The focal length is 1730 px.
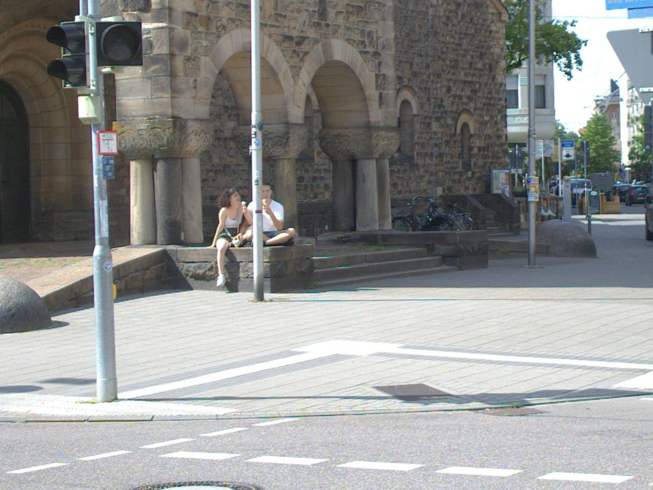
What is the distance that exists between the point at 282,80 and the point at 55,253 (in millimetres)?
4575

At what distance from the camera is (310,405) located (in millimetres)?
14058

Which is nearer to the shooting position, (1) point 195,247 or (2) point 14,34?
(1) point 195,247

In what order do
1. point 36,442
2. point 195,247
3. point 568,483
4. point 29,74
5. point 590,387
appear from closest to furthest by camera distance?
point 568,483, point 36,442, point 590,387, point 195,247, point 29,74

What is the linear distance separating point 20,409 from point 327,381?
9.40 ft

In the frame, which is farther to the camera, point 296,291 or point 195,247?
point 195,247

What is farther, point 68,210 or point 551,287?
point 68,210

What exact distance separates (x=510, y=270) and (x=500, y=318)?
828 cm

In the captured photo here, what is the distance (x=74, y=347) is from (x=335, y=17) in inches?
474

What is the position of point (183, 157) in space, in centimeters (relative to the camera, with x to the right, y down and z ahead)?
(-211, -128, 2551)

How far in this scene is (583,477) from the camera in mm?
9884

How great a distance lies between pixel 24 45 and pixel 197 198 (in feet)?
20.9

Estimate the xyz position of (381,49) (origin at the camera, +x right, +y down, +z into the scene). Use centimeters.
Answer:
(96, -339, 3019)

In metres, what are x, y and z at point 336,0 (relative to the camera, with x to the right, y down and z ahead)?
(0.16, -4.06, 28.95)

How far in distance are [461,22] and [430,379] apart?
36.5 m

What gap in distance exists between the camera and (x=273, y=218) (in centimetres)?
2294

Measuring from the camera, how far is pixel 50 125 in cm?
3231

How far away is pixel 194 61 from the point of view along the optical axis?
83.4 ft

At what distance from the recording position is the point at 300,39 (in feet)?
91.9

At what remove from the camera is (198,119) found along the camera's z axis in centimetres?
2550

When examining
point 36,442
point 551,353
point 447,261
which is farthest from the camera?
point 447,261

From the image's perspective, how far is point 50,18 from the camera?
3106 centimetres

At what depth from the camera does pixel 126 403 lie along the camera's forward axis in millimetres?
14179
